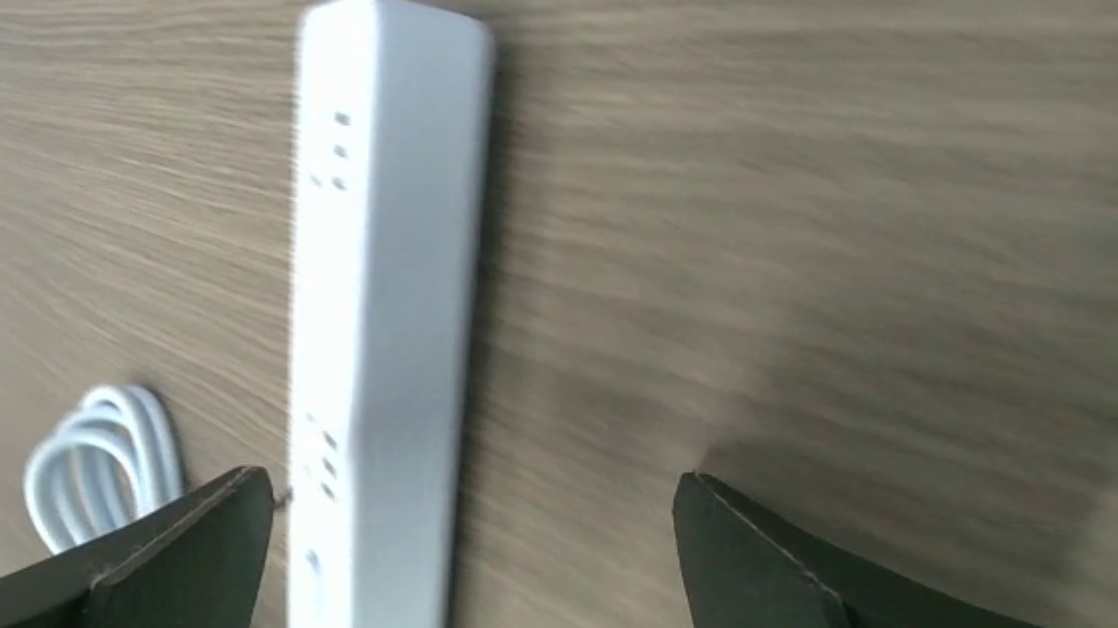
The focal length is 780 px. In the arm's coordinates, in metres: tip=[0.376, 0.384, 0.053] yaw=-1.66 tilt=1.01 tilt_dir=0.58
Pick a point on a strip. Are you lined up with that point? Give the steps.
Strip: pixel (381, 337)
Spot straight below the gripper: (573, 462)
Error right in the image ≈ -0.028 m
Error up in the image ≈ 0.028 m
Image right, in the arm's axes = (cos(yaw), sin(yaw)) = (cos(-1.66), sin(-1.66)) = (-0.089, -0.996)
Image up, in the arm's axes = (-sin(yaw), cos(yaw)) = (0.996, -0.089)
Move = error right × image right + error up × image up = -0.028 × (-0.089, -0.996) + 0.028 × (0.996, -0.089) = (0.030, 0.025) m
New position = tip + move = (0.376, 0.384) + (0.030, 0.025) = (0.406, 0.409) m
Length of the move = √(0.030² + 0.025²) = 0.039 m
Lined up (within 0.02 m)? 0.039 ≥ 0.02, so no
